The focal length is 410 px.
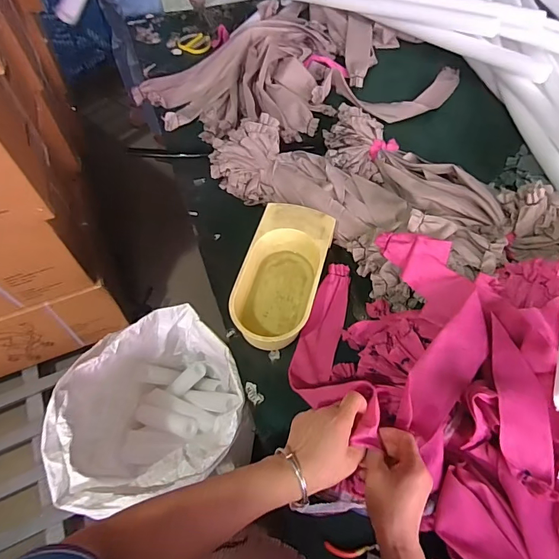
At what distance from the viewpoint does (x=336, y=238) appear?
83.5 cm

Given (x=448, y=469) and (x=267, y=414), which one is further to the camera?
(x=267, y=414)

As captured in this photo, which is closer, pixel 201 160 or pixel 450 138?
pixel 201 160

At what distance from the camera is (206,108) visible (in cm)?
102.1

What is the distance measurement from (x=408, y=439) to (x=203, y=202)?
635 mm

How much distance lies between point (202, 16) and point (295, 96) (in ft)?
1.651

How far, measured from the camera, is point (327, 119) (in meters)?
1.050

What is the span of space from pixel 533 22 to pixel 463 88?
21.0cm

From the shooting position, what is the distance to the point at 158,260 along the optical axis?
5.072 feet

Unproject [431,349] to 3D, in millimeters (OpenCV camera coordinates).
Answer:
(233, 105, 618)

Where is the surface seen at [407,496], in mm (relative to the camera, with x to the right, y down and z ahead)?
(138, 232, 441)

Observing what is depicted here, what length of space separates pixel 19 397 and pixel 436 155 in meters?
1.343

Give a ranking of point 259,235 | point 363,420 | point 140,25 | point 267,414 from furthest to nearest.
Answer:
point 140,25, point 259,235, point 267,414, point 363,420

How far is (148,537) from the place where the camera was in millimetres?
375

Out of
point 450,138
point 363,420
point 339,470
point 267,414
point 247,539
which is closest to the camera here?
point 339,470

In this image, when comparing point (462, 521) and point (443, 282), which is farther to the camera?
point (443, 282)

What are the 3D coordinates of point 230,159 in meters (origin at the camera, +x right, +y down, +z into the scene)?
(-0.105, -0.263, 0.889)

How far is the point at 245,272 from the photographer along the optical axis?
741 millimetres

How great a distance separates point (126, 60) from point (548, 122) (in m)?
1.355

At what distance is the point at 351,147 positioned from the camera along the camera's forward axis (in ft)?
2.978

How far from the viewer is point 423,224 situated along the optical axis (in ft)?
2.489

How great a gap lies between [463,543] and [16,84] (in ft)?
3.663

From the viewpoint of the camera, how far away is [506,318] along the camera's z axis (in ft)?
2.070
